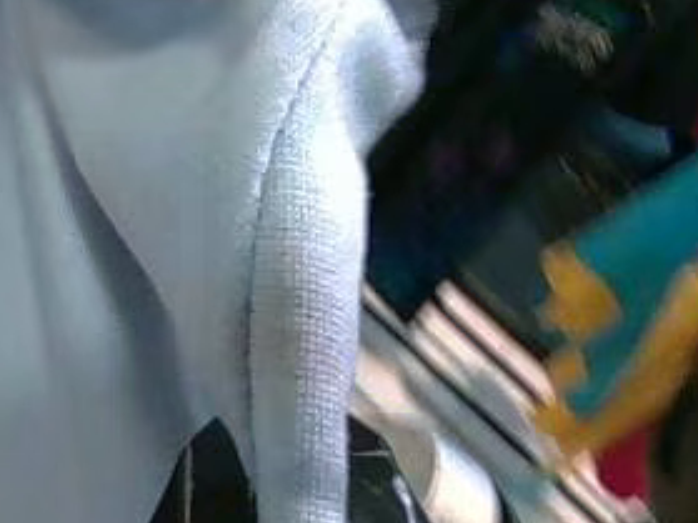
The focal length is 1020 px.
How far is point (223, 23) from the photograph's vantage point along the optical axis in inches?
3.77

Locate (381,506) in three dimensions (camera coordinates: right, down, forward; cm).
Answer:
(0.2, 1.9, 8.0)

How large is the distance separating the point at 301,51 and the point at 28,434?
0.07 m

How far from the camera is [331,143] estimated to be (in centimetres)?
8.1

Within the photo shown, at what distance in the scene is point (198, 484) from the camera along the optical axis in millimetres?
78

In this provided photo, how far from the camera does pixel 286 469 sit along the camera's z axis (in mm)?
74

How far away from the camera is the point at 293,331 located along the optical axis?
0.245ft

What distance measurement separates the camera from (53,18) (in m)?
0.13

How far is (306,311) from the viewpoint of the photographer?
2.95 inches

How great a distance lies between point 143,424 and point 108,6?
5.0 centimetres

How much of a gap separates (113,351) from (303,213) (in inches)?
2.00

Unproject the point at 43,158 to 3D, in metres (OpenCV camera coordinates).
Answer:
(-0.040, -0.013, 0.128)

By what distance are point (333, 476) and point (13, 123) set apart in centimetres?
8.4

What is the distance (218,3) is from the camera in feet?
0.33

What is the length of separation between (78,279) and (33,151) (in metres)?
0.02

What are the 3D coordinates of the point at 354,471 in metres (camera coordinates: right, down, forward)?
(0.000, 0.017, 0.083)

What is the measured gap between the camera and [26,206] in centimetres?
13.0

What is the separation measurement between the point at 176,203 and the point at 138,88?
0.083 ft
